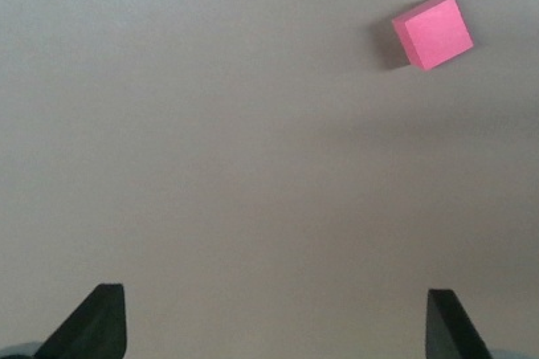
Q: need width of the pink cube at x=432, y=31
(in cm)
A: about 6.7cm
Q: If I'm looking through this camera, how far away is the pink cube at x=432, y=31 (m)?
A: about 0.551m
